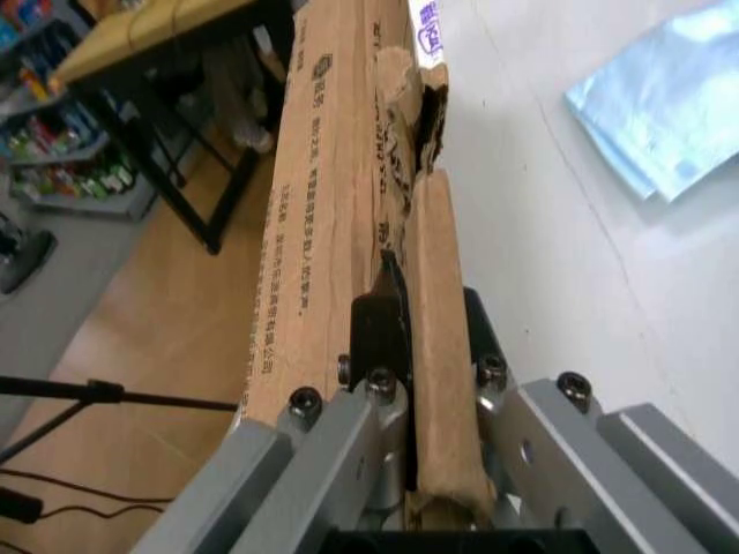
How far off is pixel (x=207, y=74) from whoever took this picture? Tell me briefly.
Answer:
Around 165.6 cm.
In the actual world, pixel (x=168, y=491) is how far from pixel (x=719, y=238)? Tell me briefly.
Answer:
It comes to 143.3 cm.
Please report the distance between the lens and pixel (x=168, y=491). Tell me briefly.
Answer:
Roughly 121.8 cm from the viewpoint.
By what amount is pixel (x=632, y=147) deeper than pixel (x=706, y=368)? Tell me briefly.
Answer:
By about 4.0 cm.
